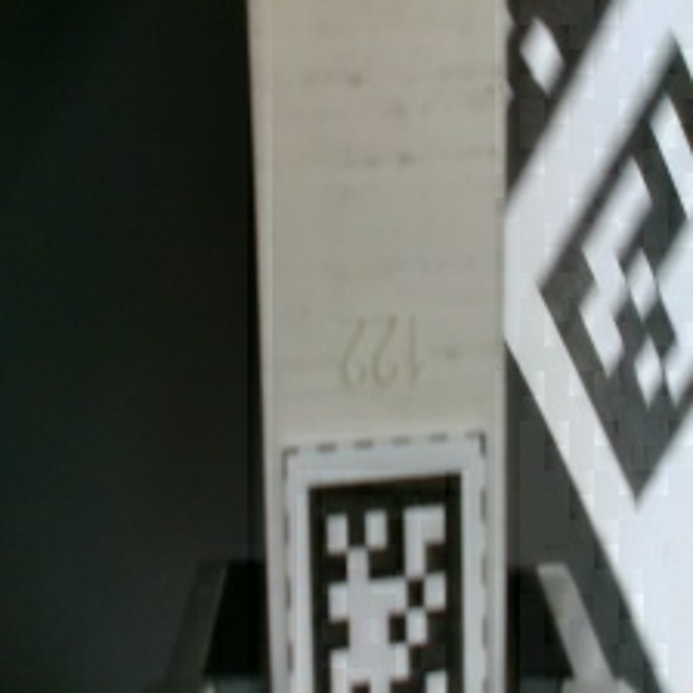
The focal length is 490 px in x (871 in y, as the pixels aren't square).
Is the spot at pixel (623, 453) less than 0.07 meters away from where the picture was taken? No
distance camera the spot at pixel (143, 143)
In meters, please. Roughly 0.108 meters
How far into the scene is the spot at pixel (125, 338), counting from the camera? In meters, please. Roughly 0.113 meters
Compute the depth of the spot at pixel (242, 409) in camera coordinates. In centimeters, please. Roughly 11.9 centimeters
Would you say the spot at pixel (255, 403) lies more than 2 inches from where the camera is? Yes
